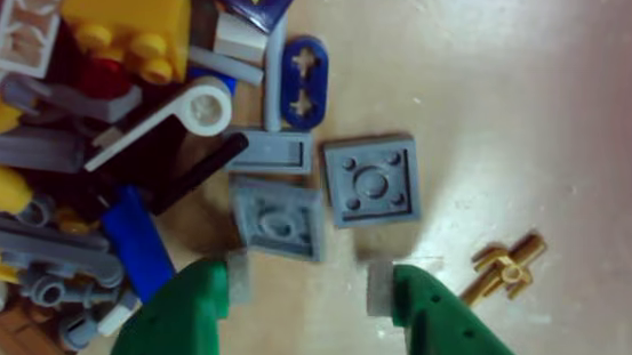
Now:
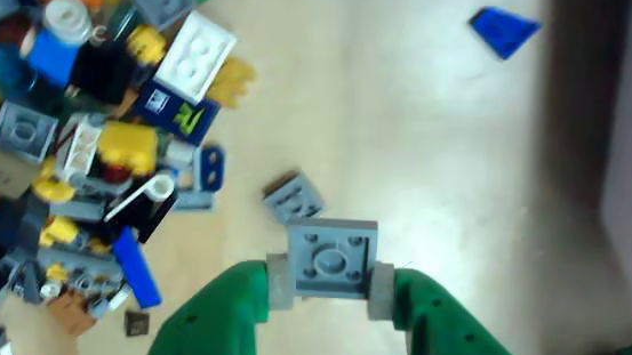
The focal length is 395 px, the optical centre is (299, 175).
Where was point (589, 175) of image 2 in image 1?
out of view
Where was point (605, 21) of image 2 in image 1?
out of view
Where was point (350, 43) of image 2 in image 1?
out of view
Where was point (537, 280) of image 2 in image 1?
out of view
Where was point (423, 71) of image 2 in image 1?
out of view
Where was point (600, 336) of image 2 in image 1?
out of view
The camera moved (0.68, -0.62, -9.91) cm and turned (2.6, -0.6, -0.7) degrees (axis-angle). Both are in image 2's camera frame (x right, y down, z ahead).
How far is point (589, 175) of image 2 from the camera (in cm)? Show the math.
In image 1: out of view, so can't triangulate
Depth ≈ 16.5 cm
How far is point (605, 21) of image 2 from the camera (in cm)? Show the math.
In image 1: out of view, so can't triangulate
Depth ≈ 14.9 cm
